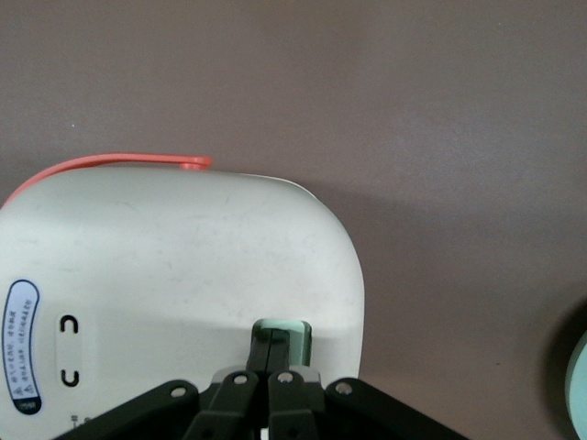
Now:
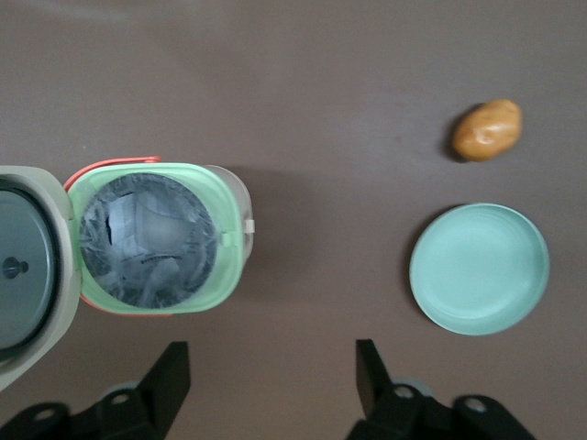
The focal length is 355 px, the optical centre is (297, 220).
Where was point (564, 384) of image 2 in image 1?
out of view
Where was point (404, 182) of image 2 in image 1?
[570, 237]
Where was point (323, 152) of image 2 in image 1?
[451, 176]
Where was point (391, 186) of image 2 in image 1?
[547, 241]
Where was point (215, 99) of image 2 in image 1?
[291, 72]
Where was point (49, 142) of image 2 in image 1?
[17, 111]
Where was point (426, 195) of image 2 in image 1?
out of view
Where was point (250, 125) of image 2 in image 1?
[343, 120]
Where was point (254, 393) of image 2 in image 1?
out of view
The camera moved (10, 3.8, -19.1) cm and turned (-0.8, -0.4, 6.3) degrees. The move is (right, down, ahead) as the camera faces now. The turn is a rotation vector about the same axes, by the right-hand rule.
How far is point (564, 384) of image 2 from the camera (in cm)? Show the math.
Match in image 1: out of view, so can't triangulate
Depth ≈ 55.9 cm
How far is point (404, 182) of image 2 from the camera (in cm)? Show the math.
Match in image 1: (570, 237)
Lens distortion: small
Without the rotation = (570, 237) rotated by (0.8, 0.4, -6.3) degrees = (574, 202)
Parallax in x = 574 − 404 = 170 px
Pixels from centre = 574 − 297 = 277 px
Depth = (focal length × move right − pixels from centre × move ahead) / parallax = (355 × 10 − 277 × (-19.1)) / 170 = (3550 − (-5290.7)) / 170 = 8840.7 / 170 = 52.0 cm
